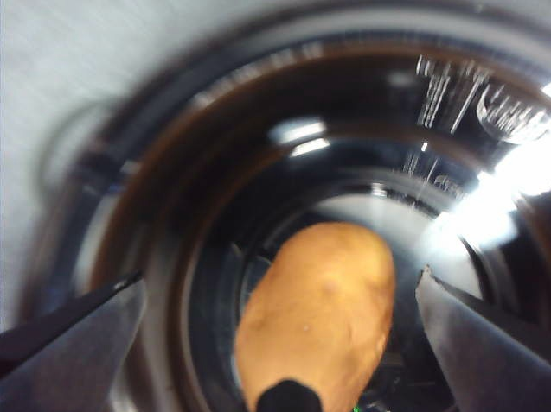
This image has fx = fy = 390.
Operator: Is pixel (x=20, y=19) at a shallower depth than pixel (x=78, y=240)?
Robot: No.
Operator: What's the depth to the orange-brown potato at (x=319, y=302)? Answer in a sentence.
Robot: Along the camera's viewing axis, the orange-brown potato at (x=319, y=302) is 146 mm out.
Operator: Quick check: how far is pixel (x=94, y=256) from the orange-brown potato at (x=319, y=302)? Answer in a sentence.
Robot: The actual distance between pixel (x=94, y=256) and the orange-brown potato at (x=319, y=302) is close to 95 mm.
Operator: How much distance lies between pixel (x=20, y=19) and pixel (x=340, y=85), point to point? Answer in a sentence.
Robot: The vector from pixel (x=20, y=19) to pixel (x=340, y=85) has a length of 358 mm.
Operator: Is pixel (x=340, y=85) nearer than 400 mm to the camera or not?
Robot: Yes.
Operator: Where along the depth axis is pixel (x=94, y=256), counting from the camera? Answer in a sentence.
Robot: From the viewpoint of this photo, pixel (x=94, y=256) is 164 mm away.
